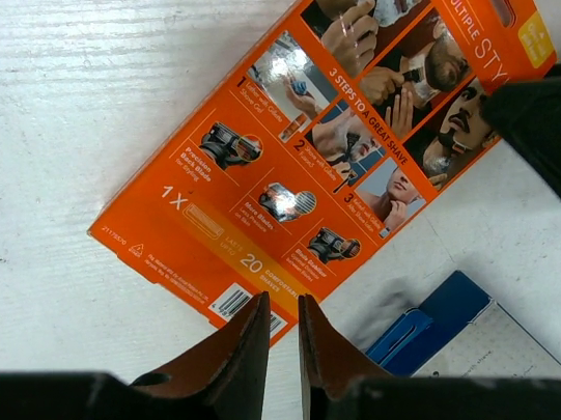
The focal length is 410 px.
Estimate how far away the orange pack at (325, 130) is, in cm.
17.3
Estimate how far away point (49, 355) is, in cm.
20.7
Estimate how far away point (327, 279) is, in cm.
19.1
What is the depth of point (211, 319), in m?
0.19
